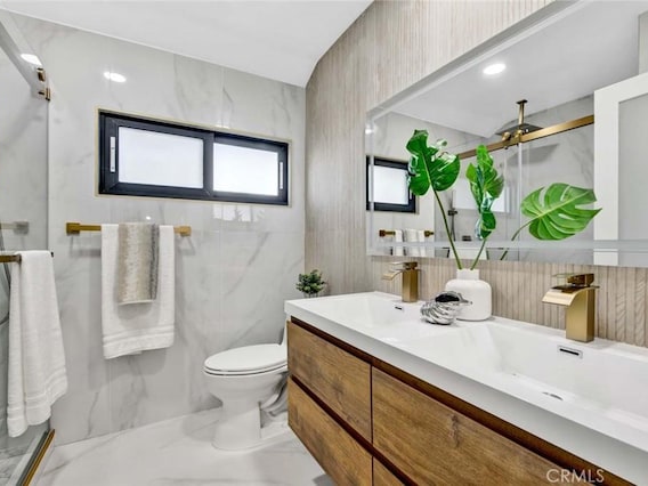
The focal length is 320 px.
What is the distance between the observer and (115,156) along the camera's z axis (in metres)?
1.80

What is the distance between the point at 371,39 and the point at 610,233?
1.40 m

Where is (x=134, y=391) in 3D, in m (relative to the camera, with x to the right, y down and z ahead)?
(-1.10, 0.86, 1.81)

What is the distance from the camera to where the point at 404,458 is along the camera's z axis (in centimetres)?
73

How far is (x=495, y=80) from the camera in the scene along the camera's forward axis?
1.08 metres

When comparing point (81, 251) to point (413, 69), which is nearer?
point (413, 69)

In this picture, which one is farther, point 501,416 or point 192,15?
point 192,15

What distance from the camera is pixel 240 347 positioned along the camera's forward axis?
6.81ft

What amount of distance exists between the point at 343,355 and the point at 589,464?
0.61m

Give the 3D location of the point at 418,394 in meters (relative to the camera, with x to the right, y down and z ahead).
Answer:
(0.21, 0.33, 0.70)

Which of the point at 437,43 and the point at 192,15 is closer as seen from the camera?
the point at 437,43

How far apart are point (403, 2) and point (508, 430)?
1.65 meters

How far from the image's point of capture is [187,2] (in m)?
1.61

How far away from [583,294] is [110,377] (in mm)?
2174

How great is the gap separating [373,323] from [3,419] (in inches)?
59.1

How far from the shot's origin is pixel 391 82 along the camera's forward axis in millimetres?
1500

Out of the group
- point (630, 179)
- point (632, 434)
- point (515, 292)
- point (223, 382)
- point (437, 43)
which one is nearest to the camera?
point (632, 434)

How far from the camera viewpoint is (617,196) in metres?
0.79

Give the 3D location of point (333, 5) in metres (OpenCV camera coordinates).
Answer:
(0.05, -1.24, 1.65)

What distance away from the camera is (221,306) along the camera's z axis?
80.9 inches

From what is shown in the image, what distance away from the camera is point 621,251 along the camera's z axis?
2.57 ft

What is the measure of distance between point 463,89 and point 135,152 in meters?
1.79

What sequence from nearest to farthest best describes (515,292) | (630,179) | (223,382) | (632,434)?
(632,434) < (630,179) < (515,292) < (223,382)
